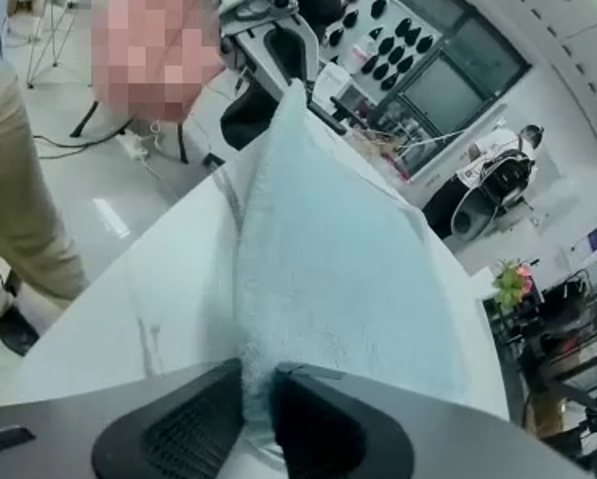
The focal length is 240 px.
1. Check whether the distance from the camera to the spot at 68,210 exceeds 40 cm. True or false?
true
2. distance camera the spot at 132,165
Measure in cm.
99.7
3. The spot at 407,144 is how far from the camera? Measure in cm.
290.4
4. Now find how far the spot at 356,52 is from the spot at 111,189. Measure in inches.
106.8
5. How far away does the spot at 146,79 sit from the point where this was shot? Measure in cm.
80.0
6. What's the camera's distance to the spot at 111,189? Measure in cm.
87.4
